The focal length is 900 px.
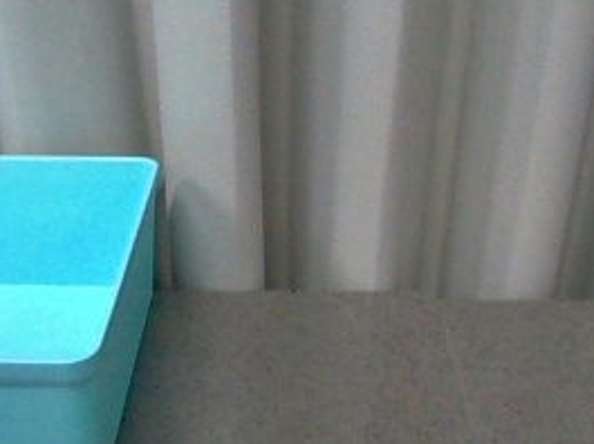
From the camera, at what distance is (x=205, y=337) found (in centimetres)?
59.7

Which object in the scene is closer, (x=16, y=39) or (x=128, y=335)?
(x=128, y=335)

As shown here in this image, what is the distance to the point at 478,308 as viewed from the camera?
641 mm

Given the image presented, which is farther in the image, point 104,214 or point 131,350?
point 104,214

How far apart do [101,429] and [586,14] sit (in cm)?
38.9

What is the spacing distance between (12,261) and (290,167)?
0.21 m

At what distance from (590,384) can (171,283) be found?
302 millimetres

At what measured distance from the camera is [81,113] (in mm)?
621

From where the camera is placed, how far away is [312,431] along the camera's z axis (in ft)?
1.68

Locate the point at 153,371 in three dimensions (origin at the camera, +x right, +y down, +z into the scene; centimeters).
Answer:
(-9.1, 9.5, 56.0)

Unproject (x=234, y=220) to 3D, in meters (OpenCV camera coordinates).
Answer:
(-0.045, 0.000, 0.636)

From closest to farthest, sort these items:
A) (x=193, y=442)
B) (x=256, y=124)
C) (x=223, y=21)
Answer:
(x=193, y=442)
(x=223, y=21)
(x=256, y=124)

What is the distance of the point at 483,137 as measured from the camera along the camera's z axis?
2.101ft

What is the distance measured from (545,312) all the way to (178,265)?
0.877ft

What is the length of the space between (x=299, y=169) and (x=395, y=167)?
0.07m

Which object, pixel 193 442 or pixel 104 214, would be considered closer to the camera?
pixel 193 442

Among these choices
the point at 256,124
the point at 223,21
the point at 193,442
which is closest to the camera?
the point at 193,442

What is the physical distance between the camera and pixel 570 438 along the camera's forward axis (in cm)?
51.4

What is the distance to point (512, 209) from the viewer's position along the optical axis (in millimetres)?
644

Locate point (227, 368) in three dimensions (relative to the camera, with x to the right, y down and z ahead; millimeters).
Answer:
(-45, 94, 566)

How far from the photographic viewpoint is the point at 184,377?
0.55 meters

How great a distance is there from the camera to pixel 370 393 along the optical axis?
54.6 centimetres

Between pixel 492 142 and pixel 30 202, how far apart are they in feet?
1.07
